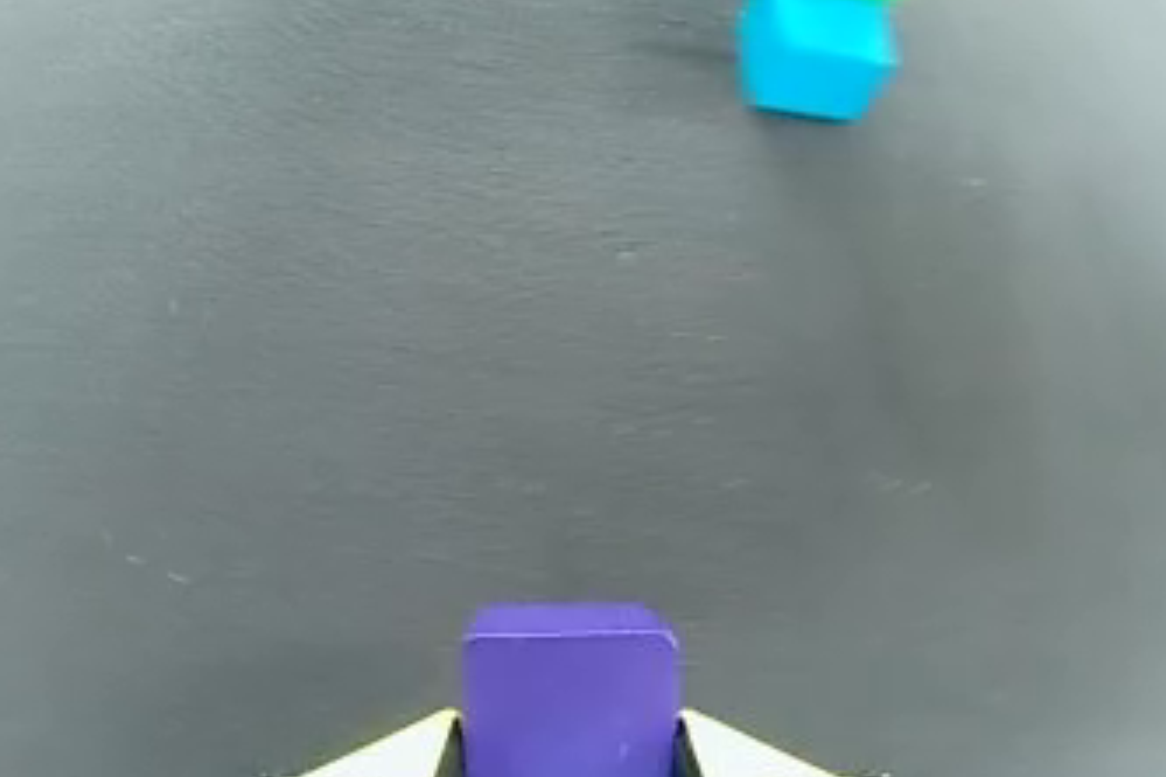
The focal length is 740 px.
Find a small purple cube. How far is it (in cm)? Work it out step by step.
Location: (572, 715)
Opposite edges: (463, 719), (677, 719)
Span in the image = 677 - 463 = 214 px
True span: about 3.1 cm
Distance from the camera = focal length * true span / span in the image = 740 * 3.1 / 214 = 10.7 cm
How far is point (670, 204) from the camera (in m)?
0.18
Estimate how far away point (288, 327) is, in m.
0.16
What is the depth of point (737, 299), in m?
0.17
